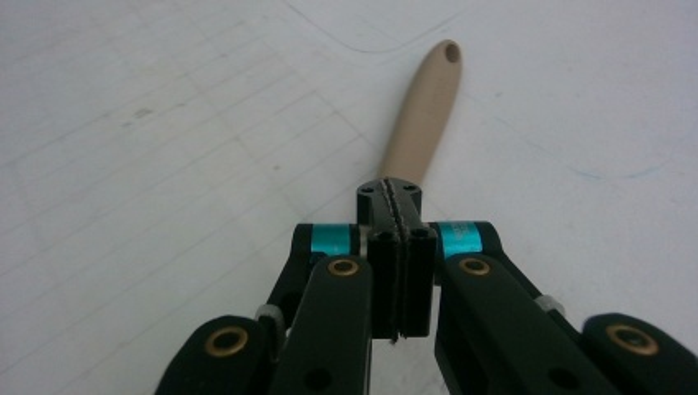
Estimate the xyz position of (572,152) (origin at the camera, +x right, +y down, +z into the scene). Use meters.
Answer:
(0.104, -0.021, 0.165)

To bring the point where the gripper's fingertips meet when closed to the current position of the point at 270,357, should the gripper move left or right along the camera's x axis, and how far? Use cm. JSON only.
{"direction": "left", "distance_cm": 2.1}

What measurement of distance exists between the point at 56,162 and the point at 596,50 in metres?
0.289

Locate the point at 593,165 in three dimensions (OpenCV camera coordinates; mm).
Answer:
(111, -14, 162)

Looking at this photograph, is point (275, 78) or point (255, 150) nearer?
point (255, 150)

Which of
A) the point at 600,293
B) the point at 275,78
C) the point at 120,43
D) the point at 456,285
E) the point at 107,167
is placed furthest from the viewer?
the point at 120,43

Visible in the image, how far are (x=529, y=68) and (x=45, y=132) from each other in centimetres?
25.7

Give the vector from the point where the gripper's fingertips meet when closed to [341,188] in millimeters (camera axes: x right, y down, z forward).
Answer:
(-12, -10, 48)

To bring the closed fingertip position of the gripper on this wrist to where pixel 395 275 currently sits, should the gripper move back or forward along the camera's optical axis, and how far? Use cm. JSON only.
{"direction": "back", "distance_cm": 3.7}

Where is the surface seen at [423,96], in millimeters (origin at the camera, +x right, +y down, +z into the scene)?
(37, -49, 174)

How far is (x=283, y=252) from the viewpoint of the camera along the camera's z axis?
147 mm

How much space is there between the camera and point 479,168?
16.3 cm

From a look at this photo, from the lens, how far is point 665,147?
165 millimetres

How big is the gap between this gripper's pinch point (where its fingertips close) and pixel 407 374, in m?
0.057

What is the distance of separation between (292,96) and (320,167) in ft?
0.159

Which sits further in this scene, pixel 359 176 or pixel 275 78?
pixel 275 78

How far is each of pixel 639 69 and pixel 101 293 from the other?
0.915 feet

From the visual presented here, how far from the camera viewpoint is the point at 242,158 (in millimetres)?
171

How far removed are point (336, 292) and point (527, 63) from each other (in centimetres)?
18.9

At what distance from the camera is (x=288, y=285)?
0.076 metres

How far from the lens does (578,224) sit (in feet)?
0.486

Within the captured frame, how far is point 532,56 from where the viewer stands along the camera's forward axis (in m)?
0.197

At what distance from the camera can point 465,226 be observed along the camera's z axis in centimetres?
8.3

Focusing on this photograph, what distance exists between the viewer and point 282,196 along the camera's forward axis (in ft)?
0.524

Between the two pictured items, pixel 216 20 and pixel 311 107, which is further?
pixel 216 20

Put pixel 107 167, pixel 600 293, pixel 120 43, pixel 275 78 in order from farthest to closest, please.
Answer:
pixel 120 43 > pixel 275 78 > pixel 107 167 > pixel 600 293

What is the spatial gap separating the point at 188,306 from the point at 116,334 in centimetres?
2.7
